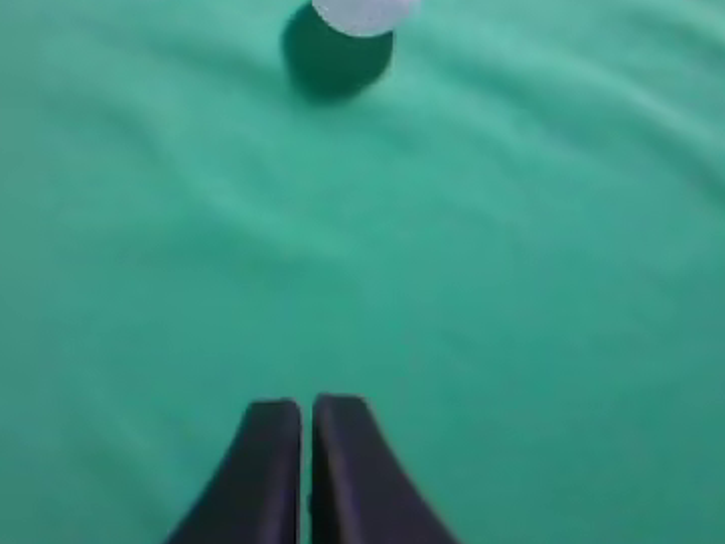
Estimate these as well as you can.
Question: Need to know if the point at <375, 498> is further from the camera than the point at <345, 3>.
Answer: no

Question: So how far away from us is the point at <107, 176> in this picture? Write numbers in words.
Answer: thirty-three centimetres

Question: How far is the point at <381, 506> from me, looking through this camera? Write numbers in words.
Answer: nine centimetres

